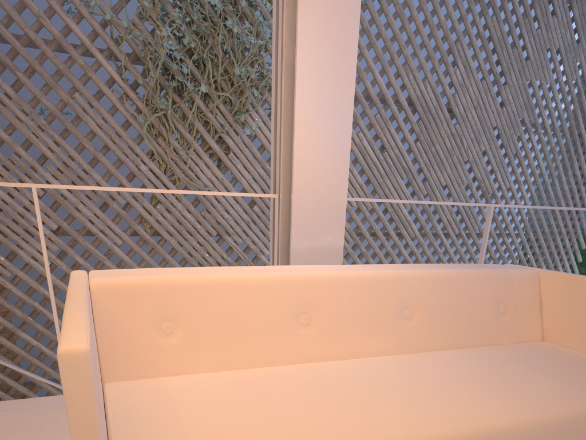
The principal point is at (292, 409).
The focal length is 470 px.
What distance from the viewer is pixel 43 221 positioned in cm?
223

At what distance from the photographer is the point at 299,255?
1.20m

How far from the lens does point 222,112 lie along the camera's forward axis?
2.43m

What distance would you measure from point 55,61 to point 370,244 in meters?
1.95

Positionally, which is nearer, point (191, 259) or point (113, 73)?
point (113, 73)

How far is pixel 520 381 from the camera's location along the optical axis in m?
0.76

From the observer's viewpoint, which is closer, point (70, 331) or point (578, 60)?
point (70, 331)

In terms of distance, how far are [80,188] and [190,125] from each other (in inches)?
65.3

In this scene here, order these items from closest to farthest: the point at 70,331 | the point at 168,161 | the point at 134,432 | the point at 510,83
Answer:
the point at 70,331
the point at 134,432
the point at 168,161
the point at 510,83

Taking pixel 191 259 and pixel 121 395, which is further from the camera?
pixel 191 259

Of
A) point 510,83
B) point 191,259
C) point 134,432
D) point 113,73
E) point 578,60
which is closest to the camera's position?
point 134,432

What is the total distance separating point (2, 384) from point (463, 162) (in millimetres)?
3225

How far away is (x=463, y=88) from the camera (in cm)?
305

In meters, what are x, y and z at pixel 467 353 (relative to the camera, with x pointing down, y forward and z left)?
(-0.11, 0.91, -0.34)

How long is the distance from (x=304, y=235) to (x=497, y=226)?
3074 mm

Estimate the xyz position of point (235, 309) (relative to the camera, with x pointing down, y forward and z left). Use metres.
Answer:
(-0.17, 0.80, 0.10)

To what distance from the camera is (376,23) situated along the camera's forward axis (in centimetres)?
264

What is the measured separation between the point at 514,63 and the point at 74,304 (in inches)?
151

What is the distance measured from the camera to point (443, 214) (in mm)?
3343

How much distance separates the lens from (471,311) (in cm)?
98

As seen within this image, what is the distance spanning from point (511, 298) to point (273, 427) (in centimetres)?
71

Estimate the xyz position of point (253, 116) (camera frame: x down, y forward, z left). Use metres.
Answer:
(-1.56, 2.50, 0.21)

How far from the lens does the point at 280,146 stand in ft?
3.87
